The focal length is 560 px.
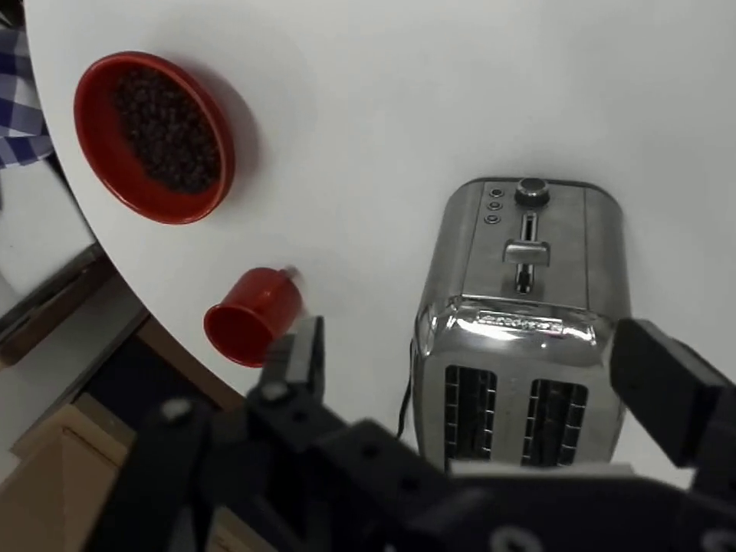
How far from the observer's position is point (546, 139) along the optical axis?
1.587 feet

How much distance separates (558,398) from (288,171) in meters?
0.343

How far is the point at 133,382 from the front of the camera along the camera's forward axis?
1104 mm

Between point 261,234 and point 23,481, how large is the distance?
2.504 feet

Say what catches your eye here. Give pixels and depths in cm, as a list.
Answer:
- toaster (517, 361): 38.3 cm
- lever (527, 253): 41.1 cm

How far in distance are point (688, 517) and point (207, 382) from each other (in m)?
1.202

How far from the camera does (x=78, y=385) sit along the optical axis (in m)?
1.212

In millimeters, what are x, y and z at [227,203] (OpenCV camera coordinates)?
(-158, -82, 632)

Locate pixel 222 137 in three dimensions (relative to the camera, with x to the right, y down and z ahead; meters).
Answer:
(-0.130, -0.124, 0.504)

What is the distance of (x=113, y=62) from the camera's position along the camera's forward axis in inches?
19.87

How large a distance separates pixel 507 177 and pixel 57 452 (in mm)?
1011

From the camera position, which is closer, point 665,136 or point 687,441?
point 687,441

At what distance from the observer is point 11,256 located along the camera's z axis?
127.7 centimetres

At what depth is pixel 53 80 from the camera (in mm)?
603

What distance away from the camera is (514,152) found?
0.498 metres

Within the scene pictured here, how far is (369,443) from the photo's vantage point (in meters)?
0.094

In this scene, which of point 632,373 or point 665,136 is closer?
point 632,373
